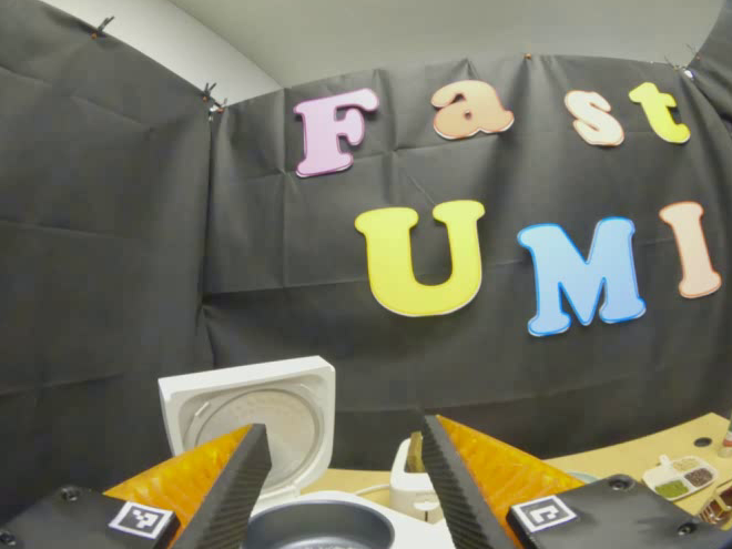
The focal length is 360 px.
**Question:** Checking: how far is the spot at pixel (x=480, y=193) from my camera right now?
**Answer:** Roughly 92.3cm

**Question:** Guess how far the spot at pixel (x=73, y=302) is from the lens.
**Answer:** Roughly 64.4cm

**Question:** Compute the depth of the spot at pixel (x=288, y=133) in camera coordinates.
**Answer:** Roughly 114.6cm

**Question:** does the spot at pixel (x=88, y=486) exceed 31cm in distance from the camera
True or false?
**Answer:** True

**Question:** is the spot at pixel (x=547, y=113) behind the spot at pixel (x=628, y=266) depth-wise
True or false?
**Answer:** True

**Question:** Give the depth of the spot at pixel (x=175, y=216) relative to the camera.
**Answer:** Roughly 104.2cm

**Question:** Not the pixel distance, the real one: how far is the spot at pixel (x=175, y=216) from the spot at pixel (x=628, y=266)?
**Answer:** Roughly 137.1cm

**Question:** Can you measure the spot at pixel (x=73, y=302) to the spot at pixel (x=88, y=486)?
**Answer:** Roughly 55.8cm

